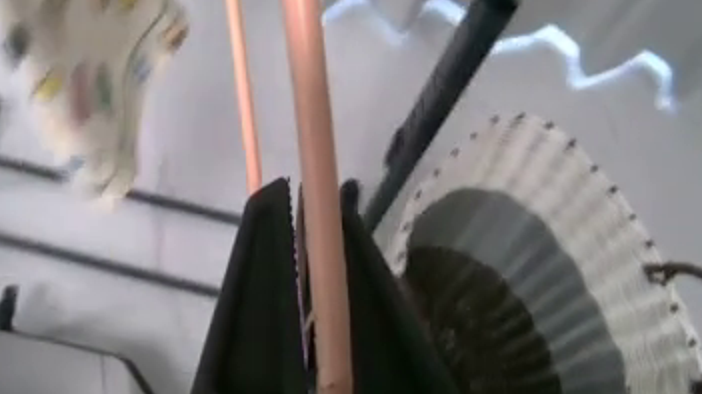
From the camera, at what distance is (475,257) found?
106.9 centimetres

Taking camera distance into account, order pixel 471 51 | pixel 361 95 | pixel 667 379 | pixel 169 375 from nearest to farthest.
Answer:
pixel 471 51 → pixel 667 379 → pixel 169 375 → pixel 361 95

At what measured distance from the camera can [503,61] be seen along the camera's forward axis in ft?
4.686

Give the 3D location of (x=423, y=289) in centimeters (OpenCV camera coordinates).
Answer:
(11.0, 14.7, 105.0)

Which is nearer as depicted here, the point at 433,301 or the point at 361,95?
the point at 433,301

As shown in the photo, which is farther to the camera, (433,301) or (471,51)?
(433,301)

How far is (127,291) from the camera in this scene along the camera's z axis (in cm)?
108.3

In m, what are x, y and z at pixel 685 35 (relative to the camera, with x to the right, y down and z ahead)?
(0.648, -0.318, 1.396)

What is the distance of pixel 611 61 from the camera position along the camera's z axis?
1436 millimetres

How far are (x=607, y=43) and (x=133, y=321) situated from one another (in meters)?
1.081

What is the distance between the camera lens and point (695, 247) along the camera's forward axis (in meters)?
1.357

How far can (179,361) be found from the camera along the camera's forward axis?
1.061m

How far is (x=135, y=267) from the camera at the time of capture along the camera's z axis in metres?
1.101

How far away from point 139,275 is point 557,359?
27.11 inches

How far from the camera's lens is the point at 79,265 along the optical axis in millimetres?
1081

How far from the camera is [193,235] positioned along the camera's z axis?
114.4cm

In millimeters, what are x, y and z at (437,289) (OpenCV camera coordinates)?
(133, 147, 1057)

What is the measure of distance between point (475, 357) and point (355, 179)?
16.13 inches

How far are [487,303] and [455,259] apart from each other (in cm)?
8.6

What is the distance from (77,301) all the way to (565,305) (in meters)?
0.781

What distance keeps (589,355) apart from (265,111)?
71.5 cm

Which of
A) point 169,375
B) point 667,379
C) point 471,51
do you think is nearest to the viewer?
point 471,51

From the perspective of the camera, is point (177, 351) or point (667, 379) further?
point (177, 351)
